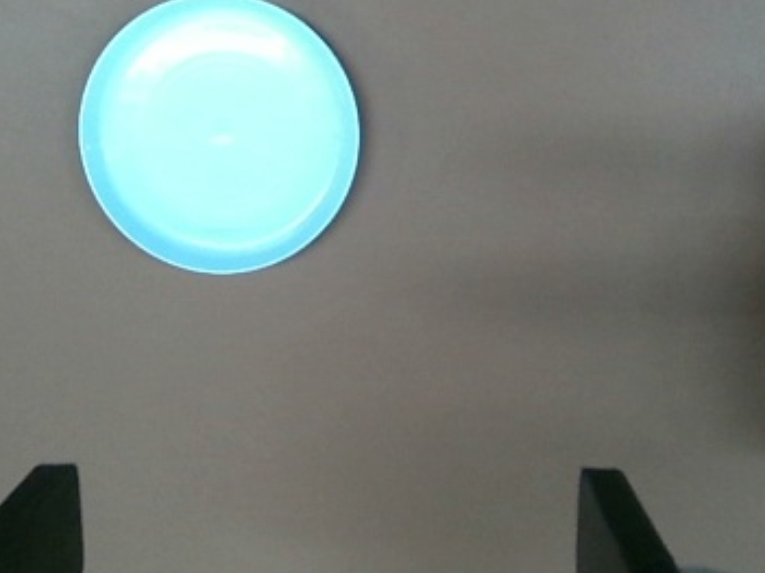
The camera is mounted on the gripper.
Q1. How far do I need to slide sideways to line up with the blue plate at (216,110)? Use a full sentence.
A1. With respect to the gripper tips, the lateral displacement of the blue plate is 4.0 inches to the left.

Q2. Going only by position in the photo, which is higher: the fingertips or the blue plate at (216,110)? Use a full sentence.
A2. The blue plate at (216,110) is higher in the photo.

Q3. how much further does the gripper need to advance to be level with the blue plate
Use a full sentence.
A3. The blue plate lies ahead of the gripper tips, along the gripper axis, by 16.3 inches.

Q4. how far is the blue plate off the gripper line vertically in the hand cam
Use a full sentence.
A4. Looking through the wrist camera, the vertical separation between the gripper's forward line and the blue plate is 3.3 inches up.

